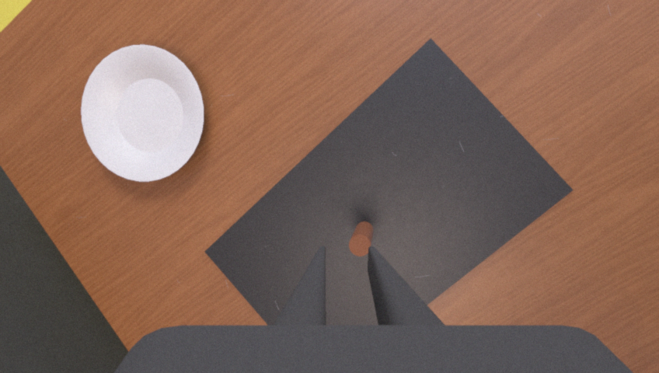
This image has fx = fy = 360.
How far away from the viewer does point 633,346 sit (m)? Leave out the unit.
0.360
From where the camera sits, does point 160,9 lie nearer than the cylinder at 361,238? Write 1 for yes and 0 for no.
0
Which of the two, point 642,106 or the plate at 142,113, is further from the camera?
plate at 142,113
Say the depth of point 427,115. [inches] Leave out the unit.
14.6
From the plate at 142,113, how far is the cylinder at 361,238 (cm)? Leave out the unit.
29.5
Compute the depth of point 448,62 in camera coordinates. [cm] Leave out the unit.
36.4
